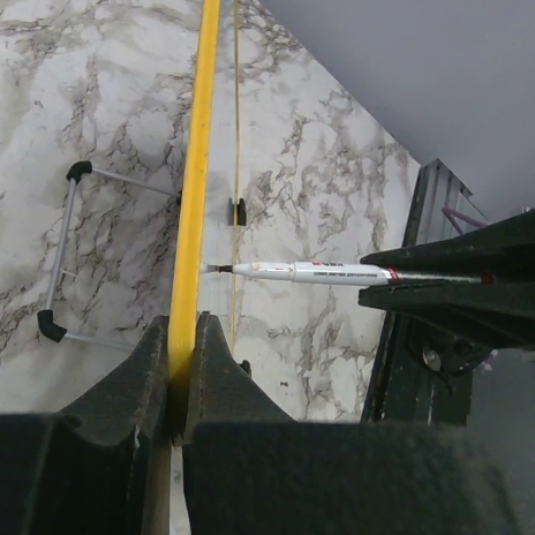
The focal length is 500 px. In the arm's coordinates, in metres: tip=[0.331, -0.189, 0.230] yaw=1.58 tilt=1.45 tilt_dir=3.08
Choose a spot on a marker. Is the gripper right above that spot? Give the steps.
Marker: at (301, 272)
Spot straight below the gripper: (19, 455)
Offset right in the image ≈ 0.076 m
Offset up in the image ≈ 0.057 m
Image right, in the arm's axes = (cos(yaw), sin(yaw)) = (cos(1.58), sin(1.58)) = (-0.009, 1.000)
Image up, in the arm's axes = (-sin(yaw), cos(yaw)) = (-1.000, -0.009)
Move = offset right · image right + offset up · image up = 0.076 · (-0.009, 1.000) + 0.057 · (-1.000, -0.009) = (-0.058, 0.075) m
Goal = tip + move = (0.331, -0.189) + (-0.058, 0.075) = (0.273, -0.114) m
Length of the move = √((-0.058)² + 0.075²) = 0.095 m
Lined up (within 0.02 m)? 0.095 ≥ 0.02, so no
